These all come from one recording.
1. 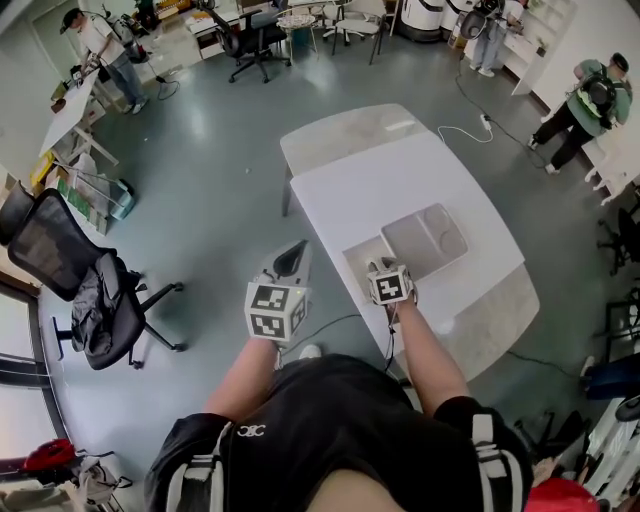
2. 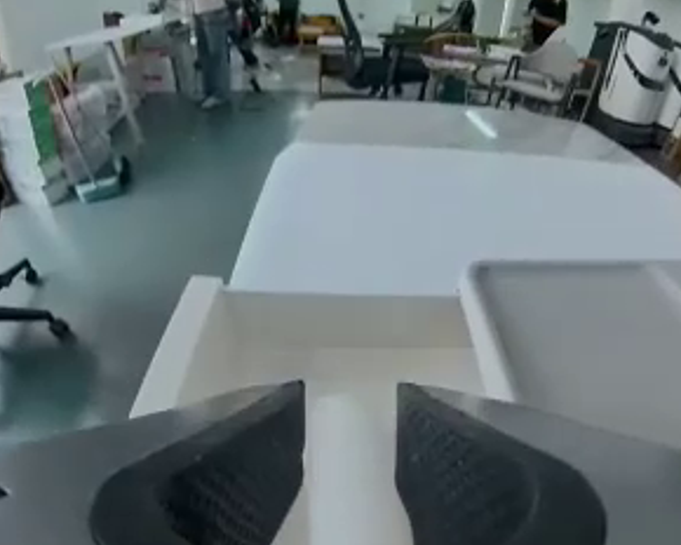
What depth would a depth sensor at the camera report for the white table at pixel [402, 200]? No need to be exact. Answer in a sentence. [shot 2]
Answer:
The depth of the white table at pixel [402, 200] is 39 cm.
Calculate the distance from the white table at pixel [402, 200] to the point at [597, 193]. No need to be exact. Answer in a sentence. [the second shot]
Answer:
The vector from the white table at pixel [402, 200] to the point at [597, 193] has a length of 30 cm.
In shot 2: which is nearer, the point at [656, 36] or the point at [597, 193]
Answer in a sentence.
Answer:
Between the point at [597, 193] and the point at [656, 36], the nearer to the camera turns out to be the point at [597, 193].
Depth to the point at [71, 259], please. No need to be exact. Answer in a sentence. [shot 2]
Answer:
The camera depth at the point at [71, 259] is 132 cm.
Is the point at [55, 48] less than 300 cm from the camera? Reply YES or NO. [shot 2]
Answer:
YES
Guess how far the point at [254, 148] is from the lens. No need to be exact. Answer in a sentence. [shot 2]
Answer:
The z-distance from the camera to the point at [254, 148] is 211 cm.
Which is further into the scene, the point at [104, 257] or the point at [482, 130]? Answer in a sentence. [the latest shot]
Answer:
Between the point at [104, 257] and the point at [482, 130], the one lying at greater depth is the point at [104, 257].
